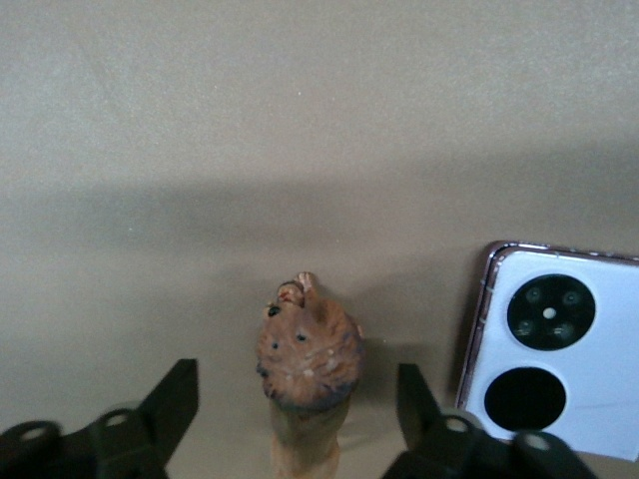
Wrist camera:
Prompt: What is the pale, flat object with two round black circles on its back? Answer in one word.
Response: Phone

Prompt: How far does the spot at (93, 311) lie from the point of view of this shot in mm?
Response: The depth is 190 millimeters.

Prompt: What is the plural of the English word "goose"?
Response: Geese

Prompt: Who's closer to the camera, the spot at (422, 417) or the spot at (540, 238)?
Response: The nearer one is the spot at (422, 417).

Prompt: So how far away from us is the spot at (186, 237) in this picture in mm?
Response: I'd say 173 millimeters.

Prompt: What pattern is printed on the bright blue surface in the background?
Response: The background surface is not bright blue with a printed pattern; it is plain beige-grey.

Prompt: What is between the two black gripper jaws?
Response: A brown figurine is between the two jaws.

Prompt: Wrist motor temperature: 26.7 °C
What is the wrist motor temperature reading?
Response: 26.7 °C

Prompt: depth check: the pale lavender phone near (549, 349) vs the spot near (305, 357), which is farther
Response: The pale lavender phone is further away.

